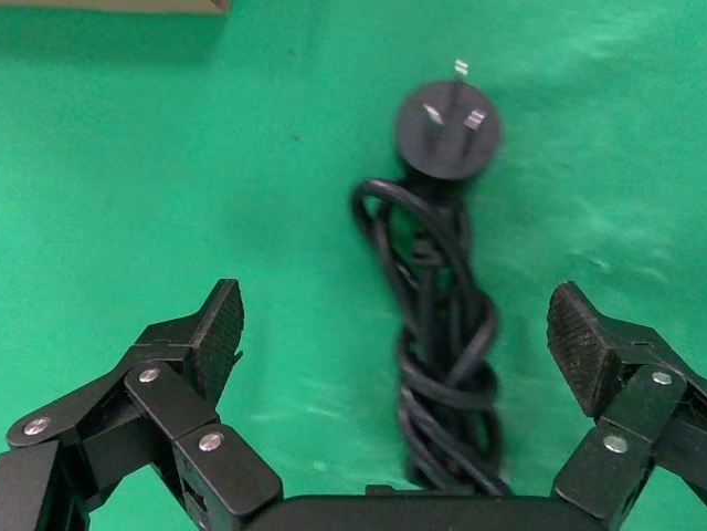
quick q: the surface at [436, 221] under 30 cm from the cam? Yes
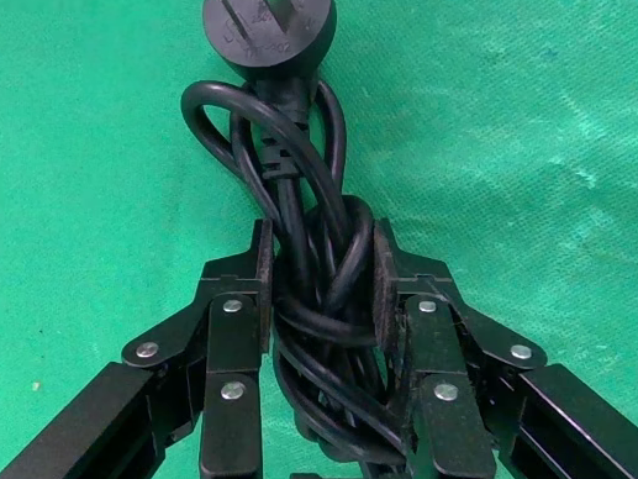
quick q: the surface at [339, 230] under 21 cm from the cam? Yes
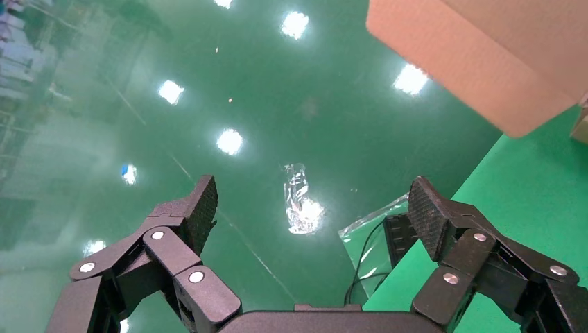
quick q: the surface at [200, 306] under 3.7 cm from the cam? No
